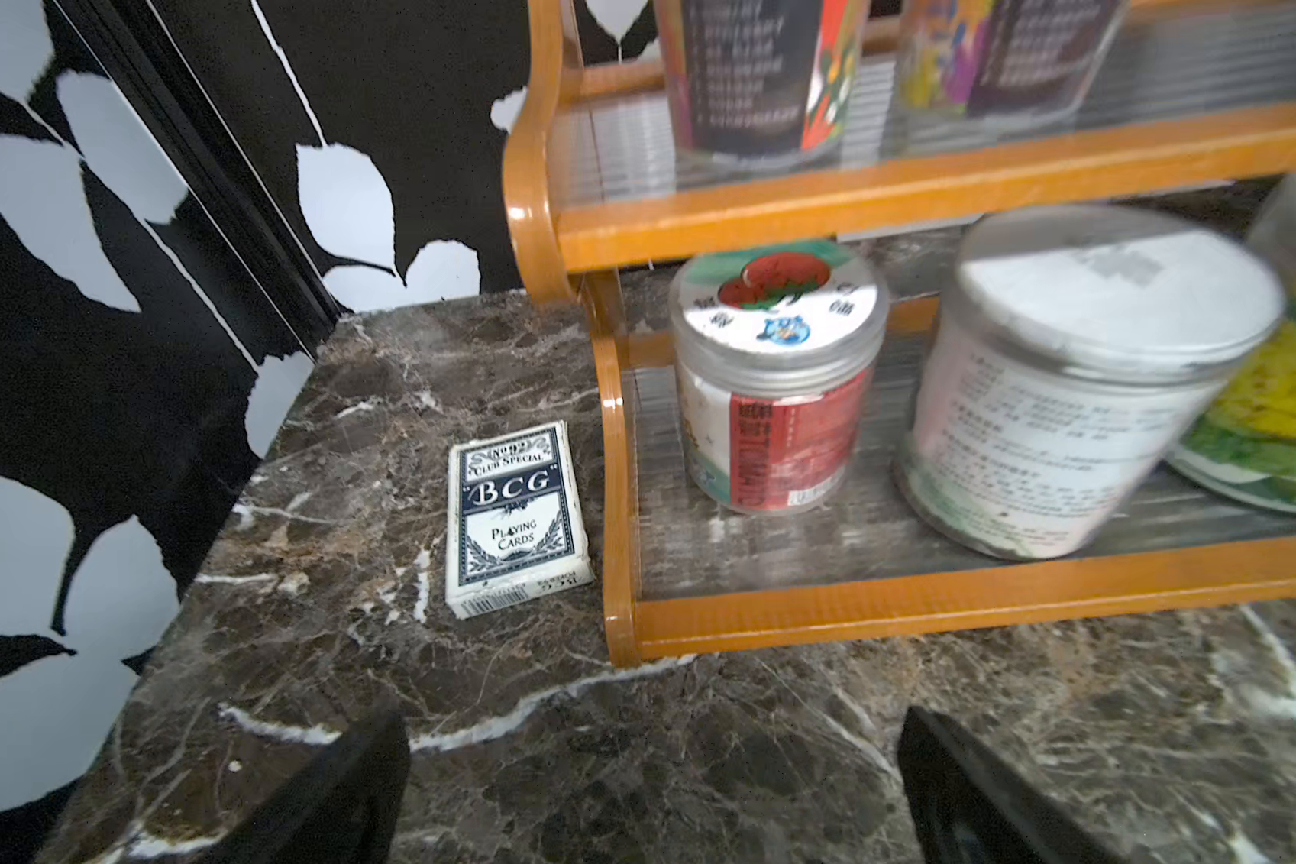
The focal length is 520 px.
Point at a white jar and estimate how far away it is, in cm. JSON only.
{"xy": [1106, 310], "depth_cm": 15.0}
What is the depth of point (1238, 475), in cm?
20.8
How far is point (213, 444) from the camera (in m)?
0.357
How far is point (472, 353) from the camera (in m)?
0.374
